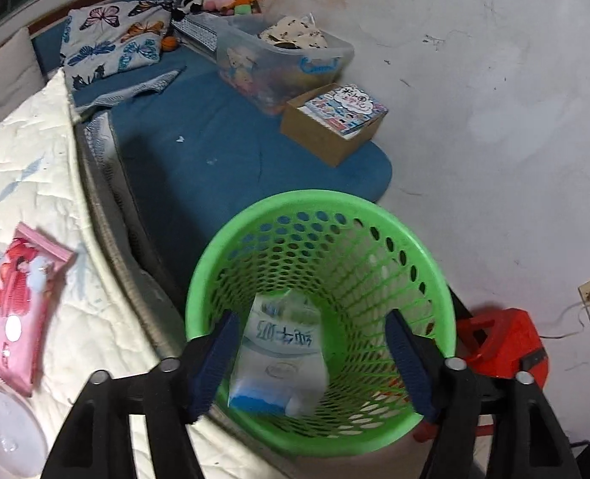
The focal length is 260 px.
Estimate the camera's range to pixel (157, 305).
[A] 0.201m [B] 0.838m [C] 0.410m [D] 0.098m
A
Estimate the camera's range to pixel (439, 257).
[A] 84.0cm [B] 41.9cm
A
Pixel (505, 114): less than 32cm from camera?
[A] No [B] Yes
A
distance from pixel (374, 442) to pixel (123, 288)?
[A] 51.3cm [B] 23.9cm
B
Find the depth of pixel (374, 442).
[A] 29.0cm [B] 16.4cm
B
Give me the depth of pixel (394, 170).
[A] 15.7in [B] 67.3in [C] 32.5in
C
